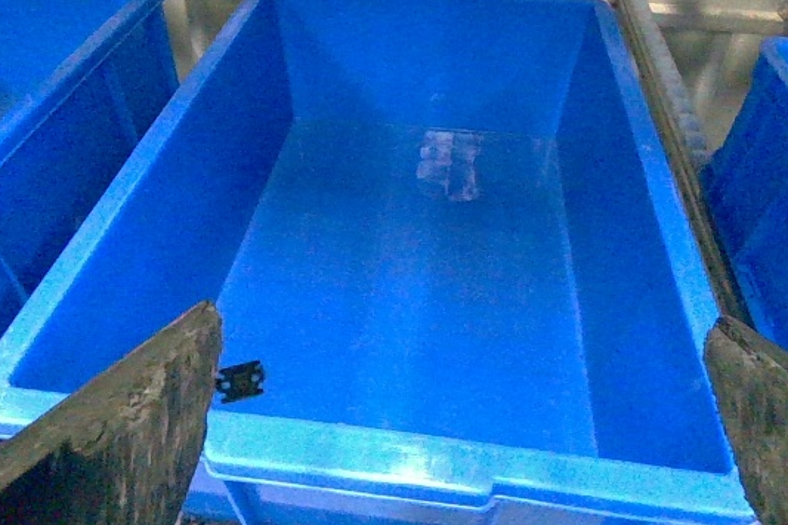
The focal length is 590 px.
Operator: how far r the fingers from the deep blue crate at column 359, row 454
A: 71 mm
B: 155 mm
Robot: B: 155 mm
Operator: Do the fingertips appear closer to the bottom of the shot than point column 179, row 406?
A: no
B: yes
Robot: A: no
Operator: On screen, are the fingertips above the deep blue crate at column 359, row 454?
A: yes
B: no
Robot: A: yes
